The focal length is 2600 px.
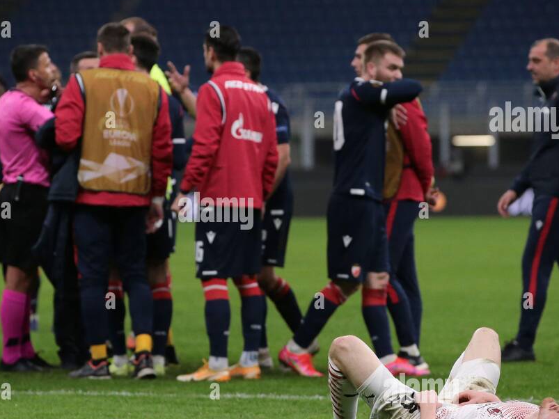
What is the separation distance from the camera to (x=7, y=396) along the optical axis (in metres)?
15.2

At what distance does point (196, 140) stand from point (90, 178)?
2.35 ft

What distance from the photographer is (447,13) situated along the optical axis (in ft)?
227

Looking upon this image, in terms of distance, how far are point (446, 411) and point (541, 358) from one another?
24.7 feet

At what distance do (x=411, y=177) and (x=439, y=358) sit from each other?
150cm

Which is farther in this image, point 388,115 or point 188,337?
point 188,337

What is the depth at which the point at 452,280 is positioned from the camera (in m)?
31.3

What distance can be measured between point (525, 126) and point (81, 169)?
129 ft

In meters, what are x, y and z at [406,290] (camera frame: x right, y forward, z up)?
(0.91, 18.63, -0.58)

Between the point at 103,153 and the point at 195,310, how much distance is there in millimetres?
9362

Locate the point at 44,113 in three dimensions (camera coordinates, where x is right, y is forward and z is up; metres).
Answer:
(-1.57, 17.27, 0.64)

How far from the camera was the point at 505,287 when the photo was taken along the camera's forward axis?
97.4 feet

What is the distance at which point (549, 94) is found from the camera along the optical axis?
19.1m

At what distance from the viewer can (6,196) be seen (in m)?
17.7

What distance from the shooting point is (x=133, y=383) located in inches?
640

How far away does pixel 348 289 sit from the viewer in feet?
55.4

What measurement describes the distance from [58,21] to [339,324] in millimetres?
49322

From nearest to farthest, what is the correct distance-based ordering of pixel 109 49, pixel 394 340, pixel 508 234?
pixel 109 49 → pixel 394 340 → pixel 508 234

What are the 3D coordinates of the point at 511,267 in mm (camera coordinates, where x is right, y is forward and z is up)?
(3091, 34735, -776)

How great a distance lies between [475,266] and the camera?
34880 millimetres

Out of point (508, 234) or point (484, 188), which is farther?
point (484, 188)

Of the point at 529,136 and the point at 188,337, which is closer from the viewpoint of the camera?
the point at 188,337

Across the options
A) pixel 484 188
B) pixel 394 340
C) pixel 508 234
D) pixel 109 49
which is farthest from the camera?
pixel 484 188
